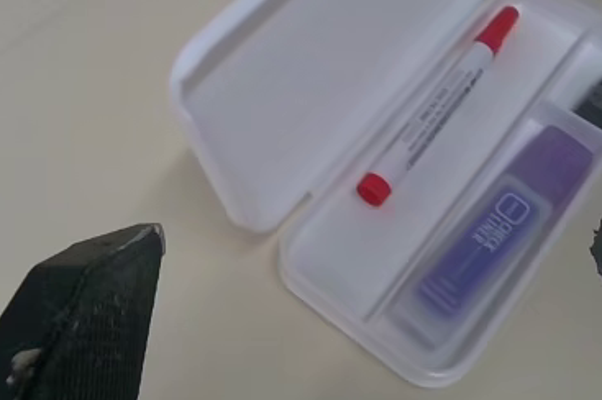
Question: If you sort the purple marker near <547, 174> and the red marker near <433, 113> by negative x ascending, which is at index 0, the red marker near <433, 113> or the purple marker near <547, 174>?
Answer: The purple marker

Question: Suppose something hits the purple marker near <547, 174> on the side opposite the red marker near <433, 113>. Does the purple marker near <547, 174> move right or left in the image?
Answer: Left

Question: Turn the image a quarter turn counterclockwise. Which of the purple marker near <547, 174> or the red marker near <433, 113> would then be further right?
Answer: The purple marker

